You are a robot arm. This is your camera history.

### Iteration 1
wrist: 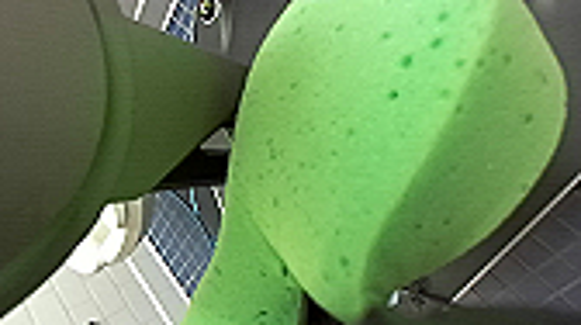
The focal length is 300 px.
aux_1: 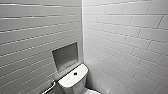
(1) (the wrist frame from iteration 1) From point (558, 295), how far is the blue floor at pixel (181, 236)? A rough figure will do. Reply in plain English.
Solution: Roughly 39 inches in a straight line.

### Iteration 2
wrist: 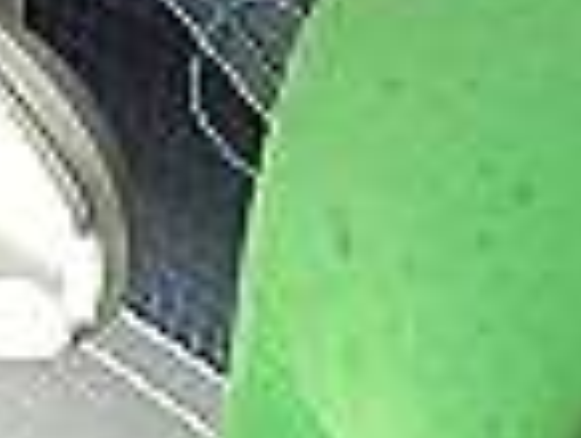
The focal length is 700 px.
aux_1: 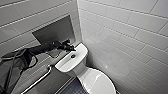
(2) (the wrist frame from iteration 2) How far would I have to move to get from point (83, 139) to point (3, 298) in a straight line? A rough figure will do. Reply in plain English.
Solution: Around 9 inches, point to point.
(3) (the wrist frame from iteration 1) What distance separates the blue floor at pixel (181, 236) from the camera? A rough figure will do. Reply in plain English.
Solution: It's about 41 inches away.
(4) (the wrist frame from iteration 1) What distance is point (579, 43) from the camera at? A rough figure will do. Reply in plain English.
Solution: It's 12 inches away.
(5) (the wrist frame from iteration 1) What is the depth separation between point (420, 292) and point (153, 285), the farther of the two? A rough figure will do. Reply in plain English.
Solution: Point (153, 285) sits 26 inches further back.
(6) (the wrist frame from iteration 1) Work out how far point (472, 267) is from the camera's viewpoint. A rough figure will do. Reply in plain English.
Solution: I'd say 14 inches.
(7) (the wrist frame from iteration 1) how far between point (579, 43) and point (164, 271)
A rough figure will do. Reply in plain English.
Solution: About 47 inches apart.
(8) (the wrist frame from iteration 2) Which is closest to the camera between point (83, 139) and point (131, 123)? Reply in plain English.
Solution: The closer one is point (83, 139).
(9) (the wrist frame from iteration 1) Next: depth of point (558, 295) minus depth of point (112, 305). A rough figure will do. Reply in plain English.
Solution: Something like -17 inches.
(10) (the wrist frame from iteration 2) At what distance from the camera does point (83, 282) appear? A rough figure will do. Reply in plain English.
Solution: That's 27 inches.
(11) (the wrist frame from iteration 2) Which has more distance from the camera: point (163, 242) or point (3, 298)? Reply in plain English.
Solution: Looks like point (163, 242).
